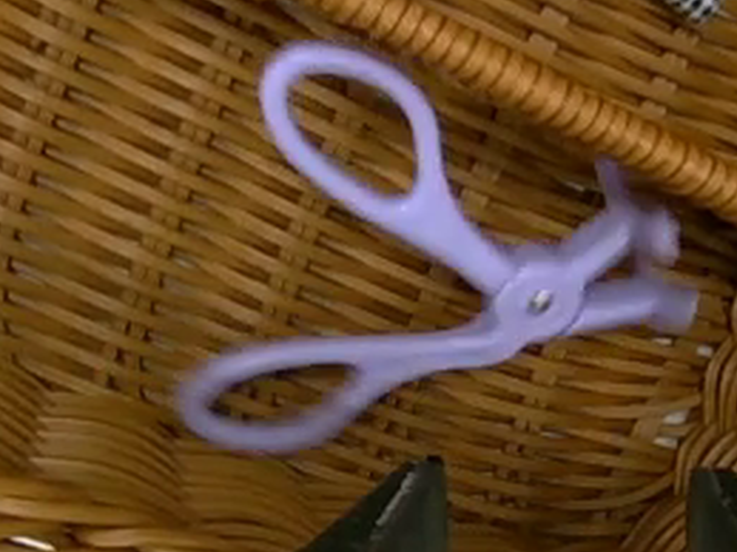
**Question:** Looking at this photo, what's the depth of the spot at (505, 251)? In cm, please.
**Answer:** 22.0 cm

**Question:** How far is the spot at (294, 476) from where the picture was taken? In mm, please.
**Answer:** 234 mm

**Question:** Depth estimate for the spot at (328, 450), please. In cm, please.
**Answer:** 23.8 cm

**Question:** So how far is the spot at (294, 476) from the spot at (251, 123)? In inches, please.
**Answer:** 2.8 in

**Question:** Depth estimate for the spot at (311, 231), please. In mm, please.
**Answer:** 231 mm

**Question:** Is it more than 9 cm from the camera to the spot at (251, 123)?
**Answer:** Yes

